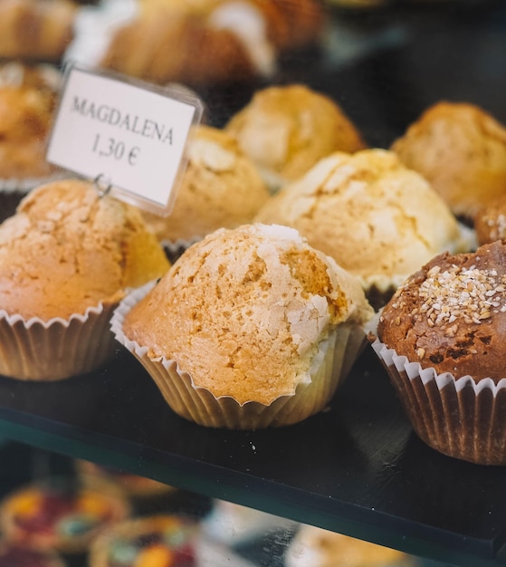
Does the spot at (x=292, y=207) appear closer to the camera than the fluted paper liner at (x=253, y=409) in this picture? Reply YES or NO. NO
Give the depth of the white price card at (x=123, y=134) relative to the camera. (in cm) Seen from the camera, the white price card at (x=123, y=134) lies at a depth of 44.8 cm.
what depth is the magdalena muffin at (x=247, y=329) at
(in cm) The camera is separated from the magdalena muffin at (x=247, y=329) by 40.2 cm.
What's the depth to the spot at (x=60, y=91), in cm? The camera is separated from the spot at (x=60, y=91) by 46.0 cm.
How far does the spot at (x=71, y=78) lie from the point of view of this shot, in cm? In this image, the depth of the spot at (x=71, y=78) is roughly 46.0 cm.
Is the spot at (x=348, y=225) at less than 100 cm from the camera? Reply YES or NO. YES
